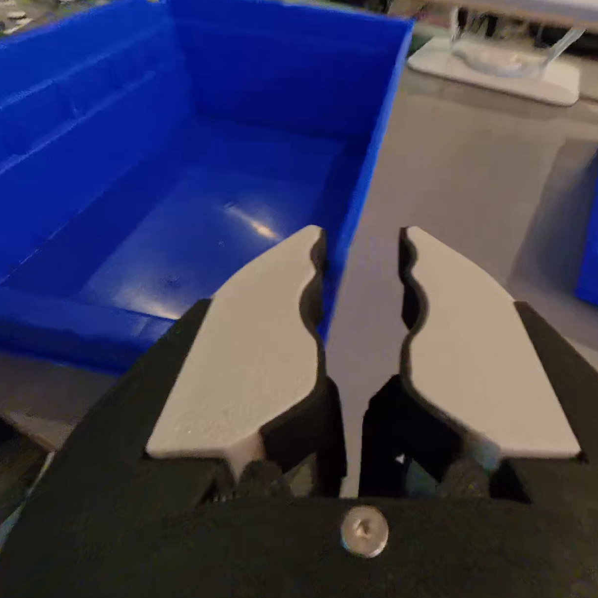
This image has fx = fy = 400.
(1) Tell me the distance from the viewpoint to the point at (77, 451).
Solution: I'd say 7.2 cm.
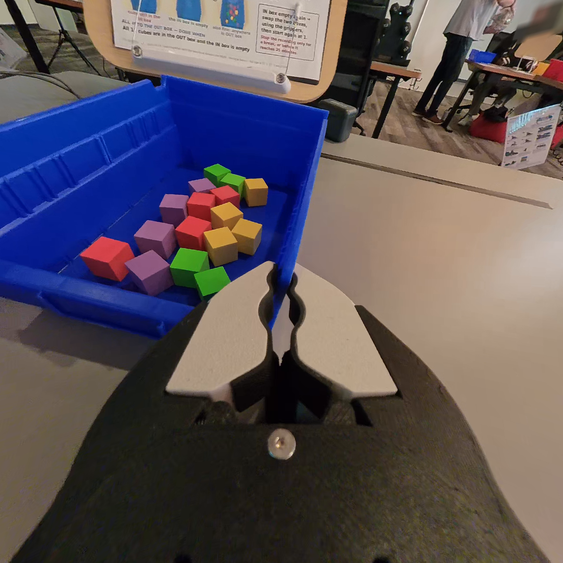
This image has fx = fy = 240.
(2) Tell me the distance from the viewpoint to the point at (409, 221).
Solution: I'd say 34.6 cm.
